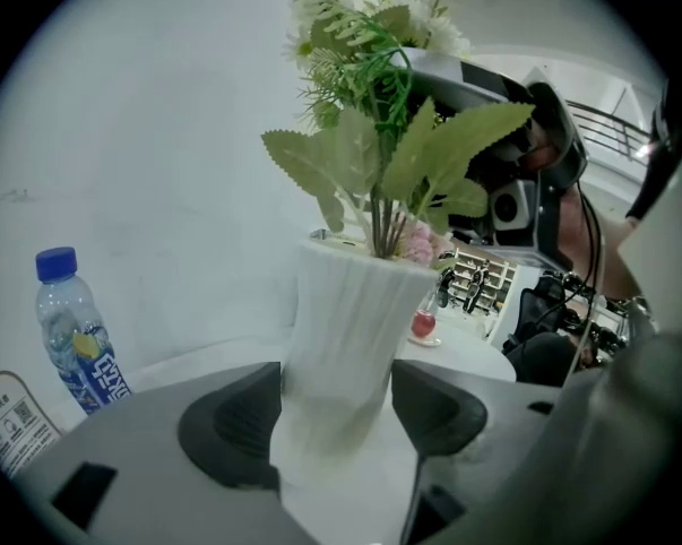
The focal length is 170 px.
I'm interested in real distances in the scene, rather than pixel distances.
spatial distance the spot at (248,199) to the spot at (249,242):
0.076 m.
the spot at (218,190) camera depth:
0.220 m.
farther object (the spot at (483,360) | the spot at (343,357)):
The spot at (483,360).
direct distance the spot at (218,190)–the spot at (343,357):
0.297 m.
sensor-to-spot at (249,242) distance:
0.283 m.
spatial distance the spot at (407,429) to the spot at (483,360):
0.592 m.
